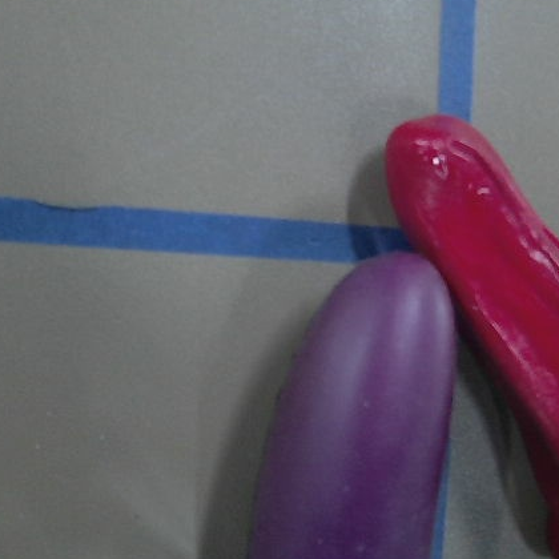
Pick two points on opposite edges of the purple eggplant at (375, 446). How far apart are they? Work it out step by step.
Real size: about 3.9 cm
Edges: (270, 433), (443, 455)
Size in pixels = sqrt((443 - 270)^2 + (455 - 433)^2) = 174 px
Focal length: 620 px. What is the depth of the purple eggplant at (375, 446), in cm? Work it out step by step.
Depth = focal length * real size / size in pixels = 620 * 3.9 / 174 = 13.9 cm
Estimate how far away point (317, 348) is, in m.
0.14
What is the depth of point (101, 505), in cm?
14.9
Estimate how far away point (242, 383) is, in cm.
15.5
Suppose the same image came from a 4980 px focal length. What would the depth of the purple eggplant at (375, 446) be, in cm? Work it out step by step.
Depth = focal length * real size / size in pixels = 4980 * 3.9 / 174 = 111.6 cm
